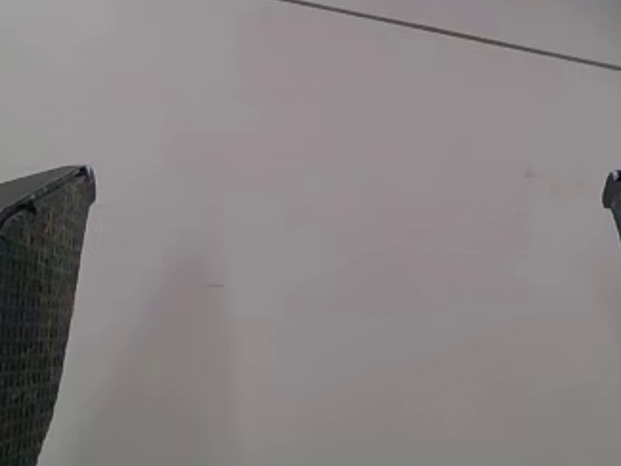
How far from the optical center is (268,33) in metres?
0.193

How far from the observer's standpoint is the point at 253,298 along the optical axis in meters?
0.134

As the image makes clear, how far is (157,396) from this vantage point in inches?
4.64

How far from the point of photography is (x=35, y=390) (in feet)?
0.256

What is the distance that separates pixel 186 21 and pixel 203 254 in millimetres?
78

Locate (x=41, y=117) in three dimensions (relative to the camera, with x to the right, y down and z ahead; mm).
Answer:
(-56, -24, 155)

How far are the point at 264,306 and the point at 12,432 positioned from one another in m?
0.065

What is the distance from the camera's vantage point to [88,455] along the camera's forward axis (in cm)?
10.8

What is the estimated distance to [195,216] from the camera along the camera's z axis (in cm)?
14.4

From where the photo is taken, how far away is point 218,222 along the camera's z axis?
145mm

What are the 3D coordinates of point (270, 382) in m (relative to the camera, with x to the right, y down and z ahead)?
(-0.006, 0.024, 0.125)

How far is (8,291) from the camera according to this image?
2.87 inches

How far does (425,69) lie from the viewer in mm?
196

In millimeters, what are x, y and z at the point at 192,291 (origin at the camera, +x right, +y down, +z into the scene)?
(-20, 10, 132)
